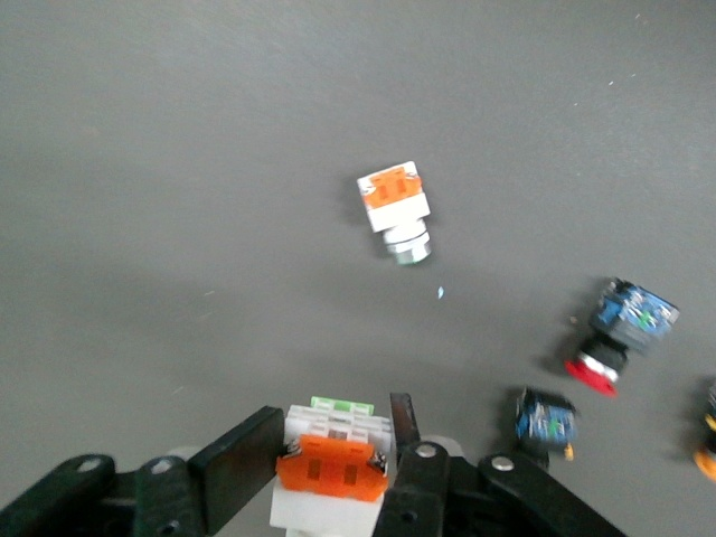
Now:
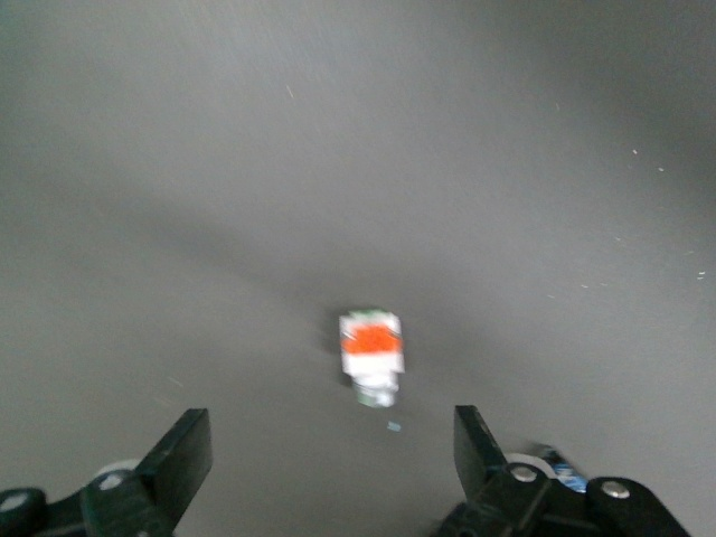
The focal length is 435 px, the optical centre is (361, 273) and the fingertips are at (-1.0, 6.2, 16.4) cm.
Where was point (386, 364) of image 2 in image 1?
[410, 209]
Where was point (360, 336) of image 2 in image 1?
[378, 184]
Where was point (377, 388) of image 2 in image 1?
[408, 241]
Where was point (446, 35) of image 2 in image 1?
out of view
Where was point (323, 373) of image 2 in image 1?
[354, 249]
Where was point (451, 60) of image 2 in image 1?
out of view
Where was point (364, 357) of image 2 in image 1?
[386, 206]
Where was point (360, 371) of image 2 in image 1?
[387, 225]
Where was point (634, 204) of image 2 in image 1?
out of view
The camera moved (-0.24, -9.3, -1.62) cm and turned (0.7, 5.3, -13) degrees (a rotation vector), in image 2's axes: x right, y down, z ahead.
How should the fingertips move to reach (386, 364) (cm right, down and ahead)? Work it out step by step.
In image 1: (410, 209)
Lens distortion: small
Corrected for the turn = (410, 209) rotated by (-0.7, -5.3, 13) degrees = (382, 223)
Shift in y = 223 - 364 = -141 px
Pixels from centre = 223 - 273 = -50 px
Depth = (focal length * move down - pixels from centre * move ahead) / shift = (435 * (-9.3) - (-50) * (-1.62)) / (-141) = (-4045.5 - 81) / (-141) = -4126.5 / (-141) = 29.3 cm
Right of the camera = (x - centre x) * depth / focal length = (386 - 361) * 29.3 / 435 = 1.7 cm
Down from the camera = (y - centre y) * depth / focal length = (364 - 273) * 29.3 / 435 = 6.1 cm
From the fingertips = (right, down, depth) - fingertips = (1.7, 6.1, 29.3) - (-1.0, 6.2, 16.4) = (2.7, -0.1, 12.9) cm
Is that point where the fingertips would close? no
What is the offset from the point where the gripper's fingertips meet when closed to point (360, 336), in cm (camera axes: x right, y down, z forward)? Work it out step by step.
In image 1: (378, 184)
Lens distortion: small
Corrected for the turn = (378, 184) rotated by (-0.7, -5.3, 13) degrees = (357, 191)
Shift in y = 191 - 336 = -145 px
Pixels from centre = 191 - 273 = -82 px
Depth = (focal length * move down - pixels from centre * move ahead) / shift = (435 * (-9.3) - (-82) * (-1.62)) / (-145) = (-4045.5 - 132.84) / (-145) = -4178.34 / (-145) = 28.8 cm
Right of the camera = (x - centre x) * depth / focal length = (360 - 361) * 28.8 / 435 = -0.1 cm
Down from the camera = (y - centre y) * depth / focal length = (336 - 273) * 28.8 / 435 = 4.2 cm
From the fingertips = (right, down, depth) - fingertips = (-0.1, 4.2, 28.8) - (-1.0, 6.2, 16.4) = (0.9, -2.0, 12.4) cm
Is that point where the fingertips would close? no
